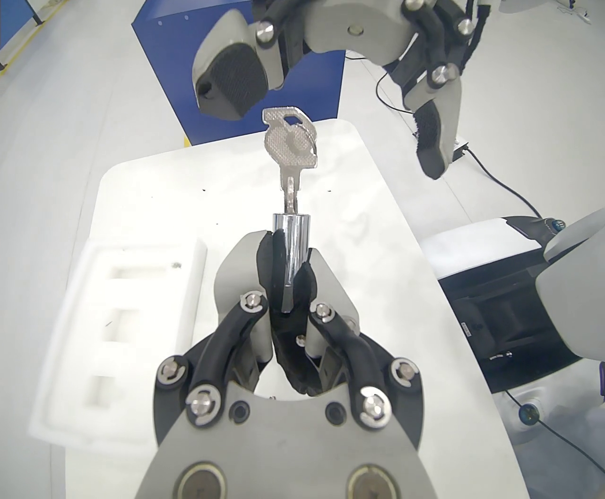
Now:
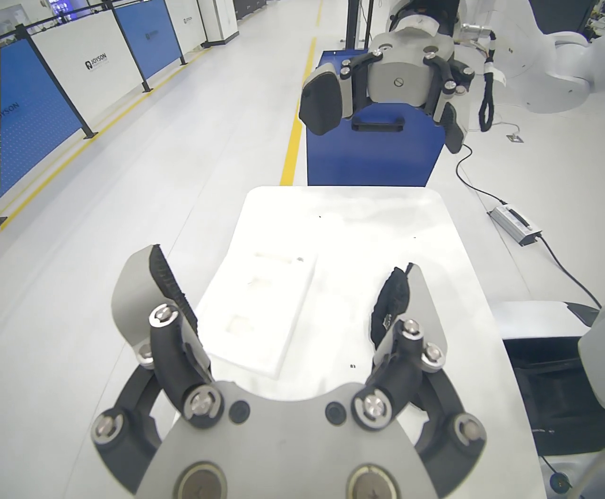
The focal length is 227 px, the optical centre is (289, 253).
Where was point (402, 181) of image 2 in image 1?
[308, 115]
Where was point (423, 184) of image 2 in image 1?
[334, 114]
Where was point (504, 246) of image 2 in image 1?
hidden
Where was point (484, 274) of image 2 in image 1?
[418, 201]
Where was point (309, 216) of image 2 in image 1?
[189, 191]
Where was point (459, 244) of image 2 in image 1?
[383, 186]
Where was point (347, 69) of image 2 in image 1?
moved
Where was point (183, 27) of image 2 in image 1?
out of view
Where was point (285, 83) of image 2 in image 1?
hidden
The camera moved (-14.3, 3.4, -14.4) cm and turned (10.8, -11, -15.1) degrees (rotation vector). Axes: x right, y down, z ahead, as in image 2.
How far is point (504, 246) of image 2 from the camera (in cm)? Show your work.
Match in image 1: hidden, so can't triangulate
Depth ≈ 124.5 cm
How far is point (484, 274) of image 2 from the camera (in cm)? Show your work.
Match in image 1: (418, 201)
Lens distortion: too large to triangulate
Depth ≈ 115.0 cm
